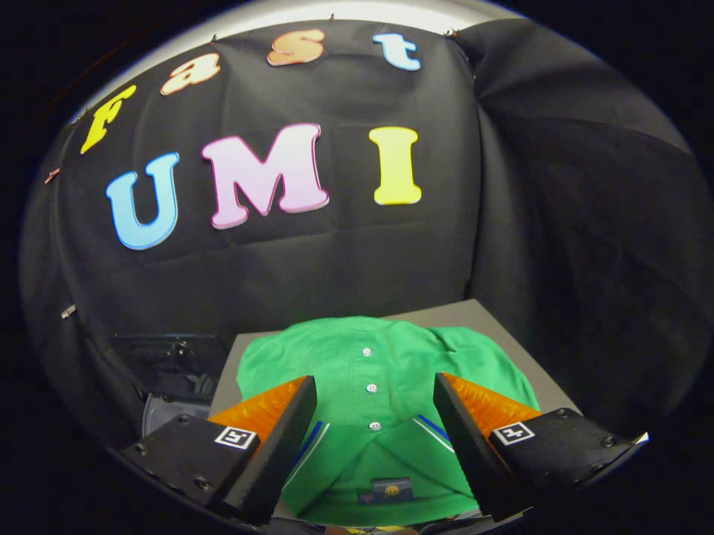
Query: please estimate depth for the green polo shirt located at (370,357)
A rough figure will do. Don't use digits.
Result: Twenty-three centimetres
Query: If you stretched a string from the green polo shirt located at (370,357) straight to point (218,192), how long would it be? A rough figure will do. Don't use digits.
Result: Sixty-eight centimetres
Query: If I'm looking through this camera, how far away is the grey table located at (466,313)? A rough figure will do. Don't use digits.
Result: Thirty-one centimetres
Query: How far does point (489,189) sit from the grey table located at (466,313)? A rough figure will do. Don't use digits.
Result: Sixty-five centimetres
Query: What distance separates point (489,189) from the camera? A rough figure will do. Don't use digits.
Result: Seventy-three centimetres
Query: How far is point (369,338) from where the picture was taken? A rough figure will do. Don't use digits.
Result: Twenty-six centimetres
